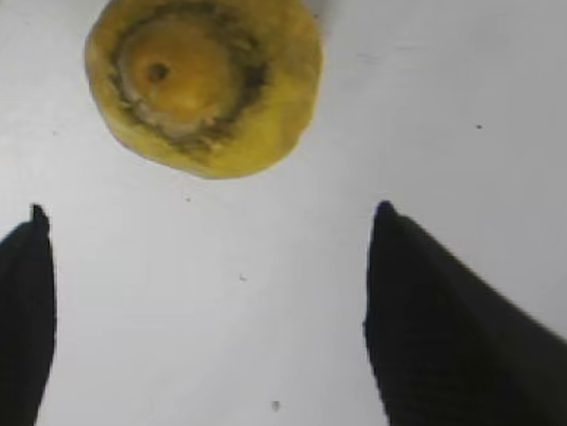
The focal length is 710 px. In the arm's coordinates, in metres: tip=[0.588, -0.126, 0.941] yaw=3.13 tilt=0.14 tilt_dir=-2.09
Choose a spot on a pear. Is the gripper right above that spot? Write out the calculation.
Pear: at (205, 69)
Going straight down, the gripper lands at: (187, 131)
Error right in the picture ≈ 0.005 m
Error up in the picture ≈ 0.016 m
Picture right, in the arm's axes = (cos(yaw), sin(yaw)) = (cos(3.13), sin(3.13)) = (-1.000, 0.012)
Picture up, in the arm's axes = (-sin(yaw), cos(yaw)) = (-0.012, -1.000)
Move = error right × picture right + error up × picture up = 0.005 × (-1.000, 0.012) + 0.016 × (-0.012, -1.000) = (-0.005, -0.016) m
Goal = tip + move = (0.588, -0.126) + (-0.005, -0.016) = (0.583, -0.142) m
Distance to move = √((-0.005)² + (-0.016)²) = 0.017 m
Lined up (within 0.02 m)? 0.017 < 0.02, so yes
